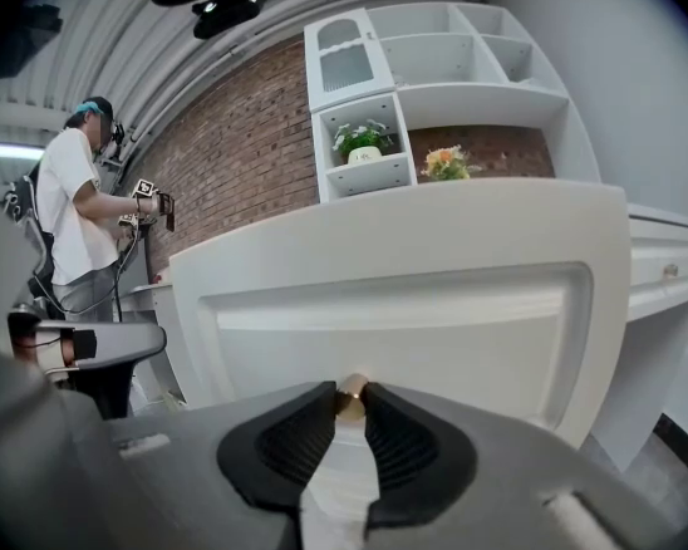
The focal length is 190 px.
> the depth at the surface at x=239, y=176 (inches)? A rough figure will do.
42in
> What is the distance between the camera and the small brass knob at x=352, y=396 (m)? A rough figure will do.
0.09m
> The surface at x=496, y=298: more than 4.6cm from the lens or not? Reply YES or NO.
YES
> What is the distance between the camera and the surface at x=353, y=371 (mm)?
104mm
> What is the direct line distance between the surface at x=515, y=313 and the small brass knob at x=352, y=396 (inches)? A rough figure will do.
4in
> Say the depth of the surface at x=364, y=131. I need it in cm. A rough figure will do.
56cm
